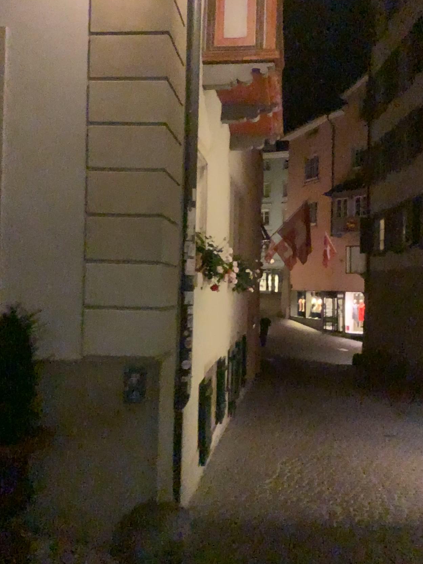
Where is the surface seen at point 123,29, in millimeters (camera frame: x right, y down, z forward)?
(-608, -1735, 3686)

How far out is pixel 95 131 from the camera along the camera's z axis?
372cm

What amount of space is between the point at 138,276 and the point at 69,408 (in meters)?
0.99

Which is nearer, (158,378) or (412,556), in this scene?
(158,378)

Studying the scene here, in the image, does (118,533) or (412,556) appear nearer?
(118,533)

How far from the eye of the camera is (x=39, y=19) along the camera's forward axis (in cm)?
377

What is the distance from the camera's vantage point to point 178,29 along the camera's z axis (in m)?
3.91

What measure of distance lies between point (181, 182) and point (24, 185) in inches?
43.2

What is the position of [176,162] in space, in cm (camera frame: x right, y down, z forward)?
(-24, -81, 365)

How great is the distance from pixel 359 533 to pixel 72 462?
7.77ft

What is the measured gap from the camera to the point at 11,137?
3786 mm

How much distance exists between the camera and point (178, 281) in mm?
4031

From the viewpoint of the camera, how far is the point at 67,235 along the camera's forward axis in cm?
374

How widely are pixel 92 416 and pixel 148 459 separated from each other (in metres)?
0.47

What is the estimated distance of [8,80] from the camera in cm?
378

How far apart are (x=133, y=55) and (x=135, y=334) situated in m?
1.91

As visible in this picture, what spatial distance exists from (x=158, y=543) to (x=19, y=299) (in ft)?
5.99

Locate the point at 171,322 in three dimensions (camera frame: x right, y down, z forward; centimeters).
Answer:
(-27, 27, 368)

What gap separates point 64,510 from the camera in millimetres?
3672

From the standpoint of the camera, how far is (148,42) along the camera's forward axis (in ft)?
12.0
